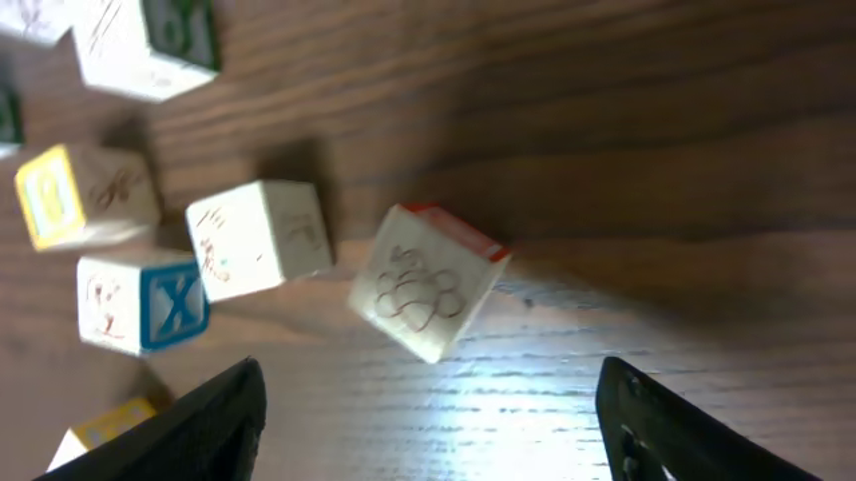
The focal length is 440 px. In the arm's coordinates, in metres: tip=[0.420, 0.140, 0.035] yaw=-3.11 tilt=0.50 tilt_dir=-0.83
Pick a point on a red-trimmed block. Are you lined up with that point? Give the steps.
Red-trimmed block: pixel (428, 279)
Spot straight below the gripper: (471, 342)
Error right in the picture ≈ -0.003 m
Error up in the picture ≈ 0.023 m
Picture right, in the arm's axes = (cos(yaw), sin(yaw)) = (cos(-3.11), sin(-3.11)) = (-1.000, -0.032)
Picture up, in the arm's axes = (-sin(yaw), cos(yaw)) = (0.032, -1.000)
Move = error right × picture right + error up × picture up = -0.003 × (-1.000, -0.032) + 0.023 × (0.032, -1.000) = (0.004, -0.023) m
New position = tip + move = (0.420, 0.140) + (0.004, -0.023) = (0.424, 0.117) m
Length of the move = √(0.004² + (-0.023)²) = 0.023 m
Lined up (within 0.02 m)? 0.023 ≥ 0.02, so no
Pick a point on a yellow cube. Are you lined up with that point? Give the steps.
Yellow cube: pixel (78, 197)
Spot straight below the gripper: (471, 342)
Error right in the picture ≈ -0.132 m
Error up in the picture ≈ 0.045 m
Picture right, in the arm's axes = (cos(yaw), sin(yaw)) = (cos(-3.11), sin(-3.11)) = (-1.000, -0.032)
Picture up, in the arm's axes = (-sin(yaw), cos(yaw)) = (0.032, -1.000)
Move = error right × picture right + error up × picture up = -0.132 × (-1.000, -0.032) + 0.045 × (0.032, -1.000) = (0.133, -0.041) m
New position = tip + move = (0.420, 0.140) + (0.133, -0.041) = (0.553, 0.099) m
Length of the move = √(0.133² + (-0.041)²) = 0.139 m
Lined up (within 0.02 m)? 0.139 ≥ 0.02, so no
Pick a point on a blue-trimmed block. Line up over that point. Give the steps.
Blue-trimmed block: pixel (141, 301)
Spot straight below the gripper: (471, 342)
Error right in the picture ≈ -0.105 m
Error up in the picture ≈ 0.010 m
Picture right, in the arm's axes = (cos(yaw), sin(yaw)) = (cos(-3.11), sin(-3.11)) = (-1.000, -0.032)
Picture up, in the arm's axes = (-sin(yaw), cos(yaw)) = (0.032, -1.000)
Move = error right × picture right + error up × picture up = -0.105 × (-1.000, -0.032) + 0.010 × (0.032, -1.000) = (0.105, -0.007) m
New position = tip + move = (0.420, 0.140) + (0.105, -0.007) = (0.525, 0.133) m
Length of the move = √(0.105² + (-0.007)²) = 0.105 m
Lined up before moving (within 0.02 m)? 0.105 ≥ 0.02, so no
